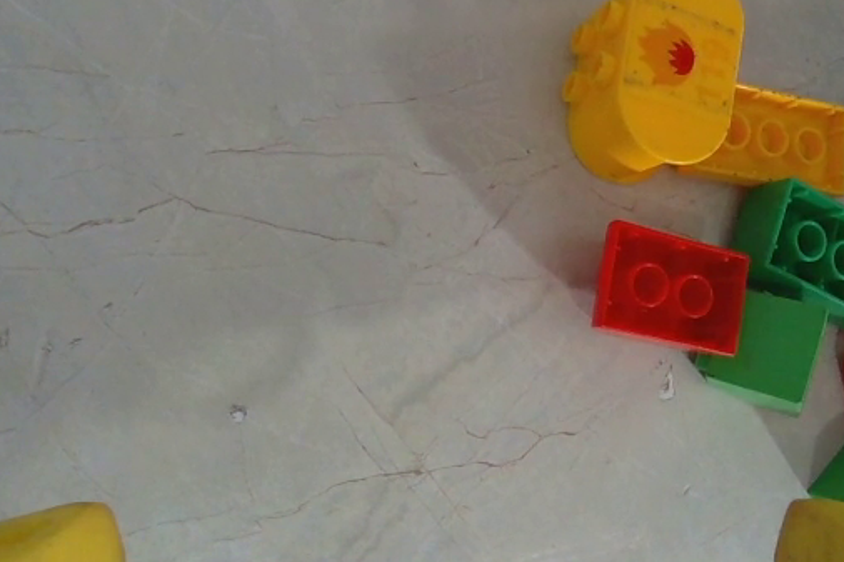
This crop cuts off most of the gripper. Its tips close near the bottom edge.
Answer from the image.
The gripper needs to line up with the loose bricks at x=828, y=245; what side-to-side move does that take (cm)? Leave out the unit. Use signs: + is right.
13
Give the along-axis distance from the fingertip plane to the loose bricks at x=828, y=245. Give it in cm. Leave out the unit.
13
